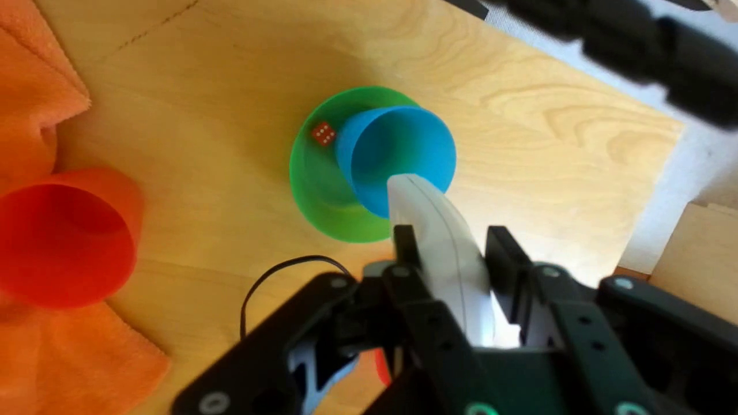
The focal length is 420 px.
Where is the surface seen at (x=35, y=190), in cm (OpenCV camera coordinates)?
(-21.7, -1.2, 27.3)

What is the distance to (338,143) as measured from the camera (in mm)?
315

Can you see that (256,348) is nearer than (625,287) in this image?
Yes

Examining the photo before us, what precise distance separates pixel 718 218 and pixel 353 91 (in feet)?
6.11

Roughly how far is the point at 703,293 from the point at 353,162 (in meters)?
1.82

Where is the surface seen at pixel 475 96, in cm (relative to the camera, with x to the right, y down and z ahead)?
(9.1, -9.9, 37.2)

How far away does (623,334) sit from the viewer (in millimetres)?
116

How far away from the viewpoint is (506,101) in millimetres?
383

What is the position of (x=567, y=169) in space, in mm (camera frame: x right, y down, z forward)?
(197, -41, 428)

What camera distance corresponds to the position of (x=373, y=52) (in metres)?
0.33

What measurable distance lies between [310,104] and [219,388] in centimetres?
27.7

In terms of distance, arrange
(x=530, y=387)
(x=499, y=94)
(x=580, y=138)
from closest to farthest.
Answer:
(x=530, y=387) → (x=499, y=94) → (x=580, y=138)

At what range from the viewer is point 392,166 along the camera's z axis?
1.163 ft

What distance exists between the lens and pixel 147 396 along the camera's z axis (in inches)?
13.62

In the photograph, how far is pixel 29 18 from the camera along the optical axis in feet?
0.83

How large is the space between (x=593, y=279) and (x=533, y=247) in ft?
0.34

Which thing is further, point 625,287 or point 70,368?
point 70,368

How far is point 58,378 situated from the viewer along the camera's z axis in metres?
0.31

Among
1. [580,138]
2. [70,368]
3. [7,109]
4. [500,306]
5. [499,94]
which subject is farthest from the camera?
[580,138]

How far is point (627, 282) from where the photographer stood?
116 millimetres

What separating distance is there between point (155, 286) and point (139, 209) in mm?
82

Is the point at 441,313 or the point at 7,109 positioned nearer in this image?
the point at 441,313

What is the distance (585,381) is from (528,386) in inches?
0.49
